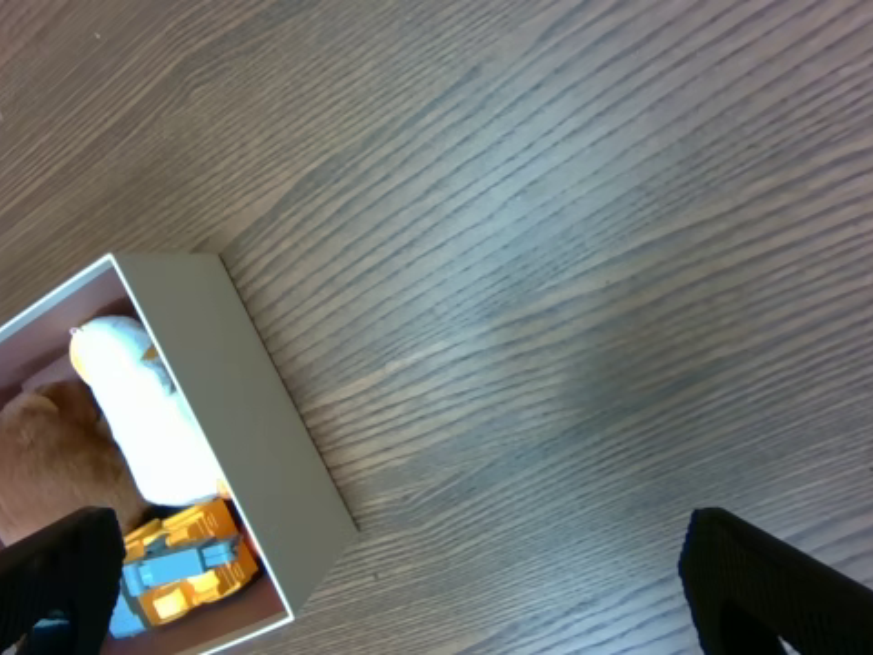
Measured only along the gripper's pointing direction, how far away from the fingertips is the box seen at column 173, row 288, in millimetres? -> 214 millimetres.
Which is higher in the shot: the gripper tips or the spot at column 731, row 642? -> In the shot, the gripper tips appear higher than the spot at column 731, row 642.
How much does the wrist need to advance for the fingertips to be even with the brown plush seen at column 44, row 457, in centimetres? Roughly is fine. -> About 20 centimetres.
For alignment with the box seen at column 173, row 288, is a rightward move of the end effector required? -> no
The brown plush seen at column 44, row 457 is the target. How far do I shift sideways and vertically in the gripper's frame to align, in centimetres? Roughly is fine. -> You'd move 20 centimetres to the left and 13 centimetres down.
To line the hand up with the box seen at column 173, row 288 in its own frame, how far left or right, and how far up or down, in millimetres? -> The in-plane displacement from the gripper axis to the box seen at column 173, row 288 amounts to 115 millimetres to the left and 39 millimetres down.
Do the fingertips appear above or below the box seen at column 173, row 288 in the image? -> The fingertips appear below the box seen at column 173, row 288 in the image.
